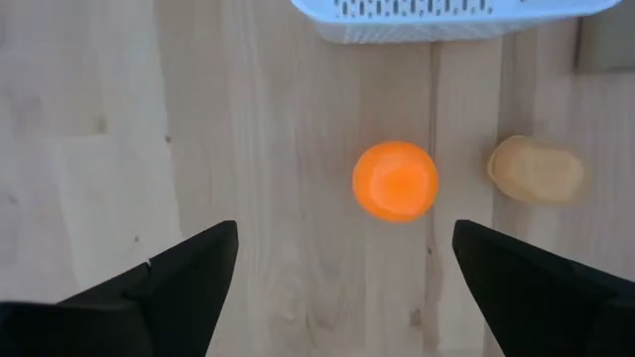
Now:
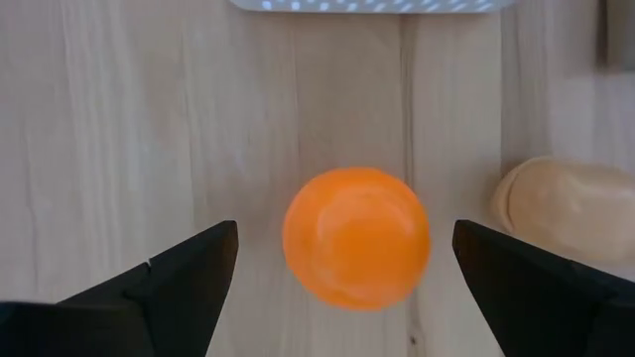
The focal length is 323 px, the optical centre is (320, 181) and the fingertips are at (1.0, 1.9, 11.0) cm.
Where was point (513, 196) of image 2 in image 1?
[497, 160]
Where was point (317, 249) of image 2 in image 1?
[371, 187]
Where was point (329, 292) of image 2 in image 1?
[377, 207]
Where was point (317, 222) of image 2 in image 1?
[373, 171]
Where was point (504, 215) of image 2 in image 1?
[492, 171]
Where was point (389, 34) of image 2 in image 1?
[423, 54]
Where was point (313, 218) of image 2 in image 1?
[371, 169]
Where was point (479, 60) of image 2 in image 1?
[484, 70]
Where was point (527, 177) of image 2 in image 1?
[506, 148]
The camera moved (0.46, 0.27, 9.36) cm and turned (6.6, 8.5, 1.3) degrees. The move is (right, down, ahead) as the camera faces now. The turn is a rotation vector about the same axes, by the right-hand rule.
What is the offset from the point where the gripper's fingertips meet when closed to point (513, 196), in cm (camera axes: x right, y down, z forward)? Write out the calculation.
In image 1: (497, 160)
Lens distortion: small
Corrected for the turn = (497, 160) rotated by (-6.6, -8.5, -1.3) degrees = (439, 194)
Parallax in x = 439 - 513 = -74 px
Pixels from centre = 439 - 320 = 119 px
Depth = (focal length * move right - pixels from centre * move ahead) / parallax = (323 * 0.46 - 119 * 9.36) / (-74) = (148.58 - 1113.84) / (-74) = -965.26 / (-74) = 13.0 cm
Right of the camera = (x - centre x) * depth / focal length = (513 - 320) * 13.0 / 323 = 7.8 cm
Down from the camera = (y - centre y) * depth / focal length = (196 - 181) * 13.0 / 323 = 0.6 cm
Offset = (right, down, depth) - fingertips = (7.8, 0.6, 13.0) - (1.0, 1.9, 11.0) = (6.8, -1.3, 2.0) cm
Between the fingers? no
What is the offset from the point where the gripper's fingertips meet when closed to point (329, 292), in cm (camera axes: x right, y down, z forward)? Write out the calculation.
In image 1: (377, 207)
Lens distortion: small
Corrected for the turn = (377, 207) rotated by (-6.6, -8.5, -1.3) degrees = (330, 244)
Parallax in y = 244 - 292 = -48 px
Pixels from centre = 244 - 181 = 63 px
Depth = (focal length * move down - pixels from centre * move ahead) / parallax = (323 * 0.27 - 63 * 9.36) / (-48) = (87.21 - 589.68) / (-48) = -502.47 / (-48) = 10.5 cm
Right of the camera = (x - centre x) * depth / focal length = (329 - 320) * 10.5 / 323 = 0.3 cm
Down from the camera = (y - centre y) * depth / focal length = (292 - 181) * 10.5 / 323 = 3.6 cm
Offset = (right, down, depth) - fingertips = (0.3, 3.6, 10.5) - (1.0, 1.9, 11.0) = (-0.7, 1.7, -0.5) cm
Between the fingers? maybe
